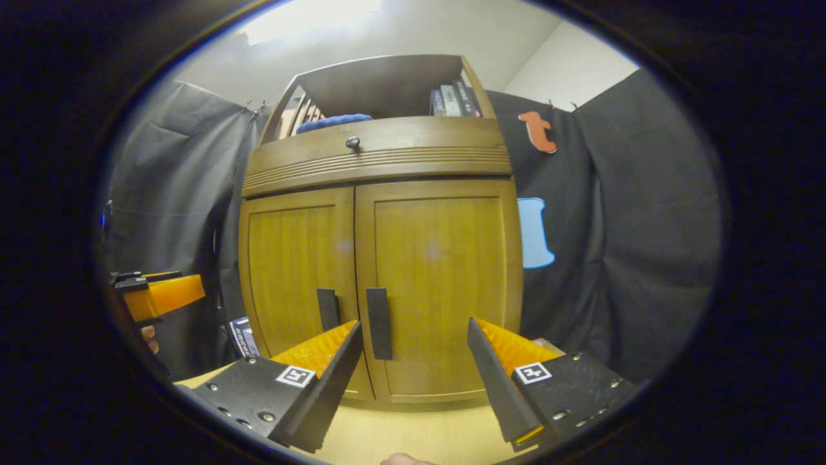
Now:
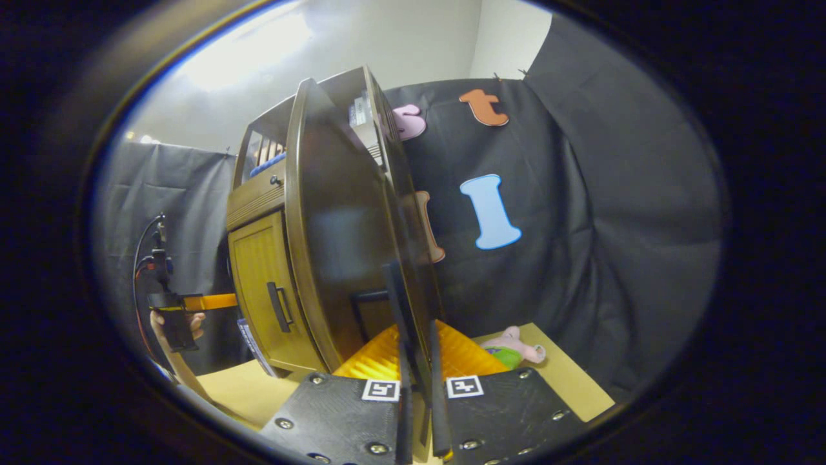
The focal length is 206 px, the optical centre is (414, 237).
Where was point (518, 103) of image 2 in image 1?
[566, 134]
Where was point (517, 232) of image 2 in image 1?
[552, 257]
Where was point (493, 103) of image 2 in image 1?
[546, 129]
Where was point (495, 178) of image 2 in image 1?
[540, 203]
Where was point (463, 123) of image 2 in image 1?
[518, 142]
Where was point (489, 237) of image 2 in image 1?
[530, 257]
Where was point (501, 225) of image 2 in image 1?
[540, 247]
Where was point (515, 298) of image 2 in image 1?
[536, 315]
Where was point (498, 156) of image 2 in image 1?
[544, 182]
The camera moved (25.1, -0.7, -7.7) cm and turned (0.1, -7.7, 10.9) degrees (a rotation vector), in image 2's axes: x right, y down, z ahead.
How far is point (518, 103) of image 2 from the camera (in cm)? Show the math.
In image 1: (566, 134)
Lens distortion: too large to triangulate
Depth ≈ 72.1 cm
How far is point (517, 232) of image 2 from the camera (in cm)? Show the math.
In image 1: (552, 257)
Lens distortion: too large to triangulate
Depth ≈ 67.5 cm
